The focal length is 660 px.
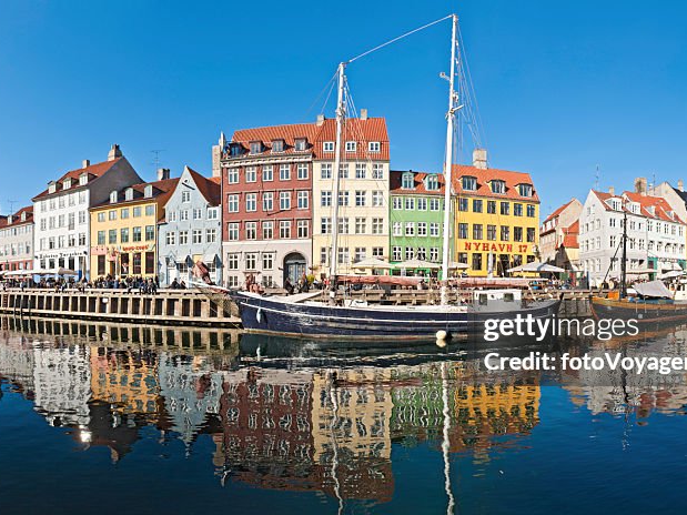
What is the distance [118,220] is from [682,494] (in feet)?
246

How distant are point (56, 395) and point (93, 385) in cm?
208

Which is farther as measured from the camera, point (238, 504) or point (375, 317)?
point (375, 317)

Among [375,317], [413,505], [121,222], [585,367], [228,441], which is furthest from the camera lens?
[121,222]

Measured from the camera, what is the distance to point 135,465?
12880 mm

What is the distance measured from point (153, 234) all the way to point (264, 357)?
48145mm

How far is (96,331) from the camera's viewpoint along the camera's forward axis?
47.9m

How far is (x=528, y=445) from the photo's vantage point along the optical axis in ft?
46.1

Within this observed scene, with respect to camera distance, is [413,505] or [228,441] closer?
[413,505]

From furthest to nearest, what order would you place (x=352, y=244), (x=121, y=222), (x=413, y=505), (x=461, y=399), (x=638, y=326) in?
1. (x=121, y=222)
2. (x=352, y=244)
3. (x=638, y=326)
4. (x=461, y=399)
5. (x=413, y=505)

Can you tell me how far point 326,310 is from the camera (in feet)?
115

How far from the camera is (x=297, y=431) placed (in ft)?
50.8

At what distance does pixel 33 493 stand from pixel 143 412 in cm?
674

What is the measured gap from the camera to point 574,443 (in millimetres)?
14185

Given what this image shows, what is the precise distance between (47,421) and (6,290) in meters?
61.4

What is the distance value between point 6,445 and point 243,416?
5.49m

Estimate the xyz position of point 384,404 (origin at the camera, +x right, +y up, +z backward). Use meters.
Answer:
(1.19, -4.22, -18.81)

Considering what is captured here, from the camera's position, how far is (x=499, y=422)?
53.4 feet

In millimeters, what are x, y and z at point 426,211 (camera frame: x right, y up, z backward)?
(8197, 4533, -64287)

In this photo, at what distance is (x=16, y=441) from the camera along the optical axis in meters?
14.9

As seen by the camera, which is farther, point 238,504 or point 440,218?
point 440,218

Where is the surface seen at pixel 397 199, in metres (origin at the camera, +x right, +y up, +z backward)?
(5.31, 5.67, -63.69)

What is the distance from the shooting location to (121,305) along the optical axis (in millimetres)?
56985
